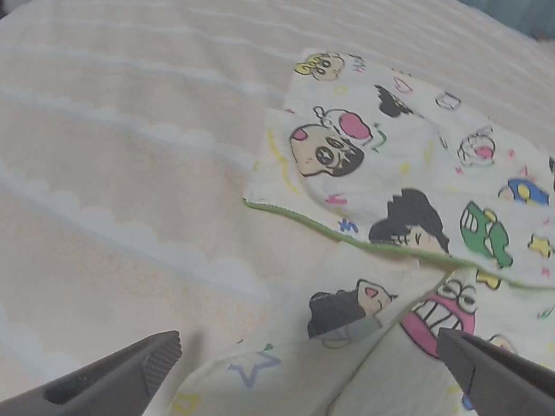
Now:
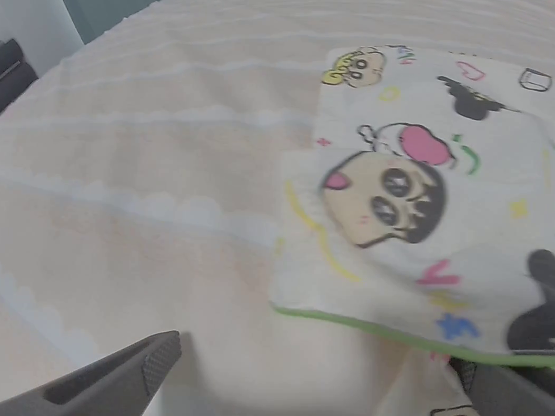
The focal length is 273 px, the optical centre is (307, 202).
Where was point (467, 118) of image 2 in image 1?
[386, 115]
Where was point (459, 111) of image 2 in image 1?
[382, 110]
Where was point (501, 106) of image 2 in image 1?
[410, 112]
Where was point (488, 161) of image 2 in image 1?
[391, 142]
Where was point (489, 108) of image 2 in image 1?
[402, 111]
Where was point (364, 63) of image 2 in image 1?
[328, 64]
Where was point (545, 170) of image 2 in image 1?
[427, 154]
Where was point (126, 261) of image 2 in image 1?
[140, 164]
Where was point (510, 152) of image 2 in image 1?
[407, 140]
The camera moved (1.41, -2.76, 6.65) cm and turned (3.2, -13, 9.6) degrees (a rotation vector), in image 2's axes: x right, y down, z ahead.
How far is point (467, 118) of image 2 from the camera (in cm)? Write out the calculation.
In image 1: (386, 115)
Lens distortion: too large to triangulate
Depth by eye ≈ 12.1 cm
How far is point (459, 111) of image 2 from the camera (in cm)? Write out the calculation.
In image 1: (382, 110)
Lens distortion: too large to triangulate
Depth by eye ≈ 12.4 cm
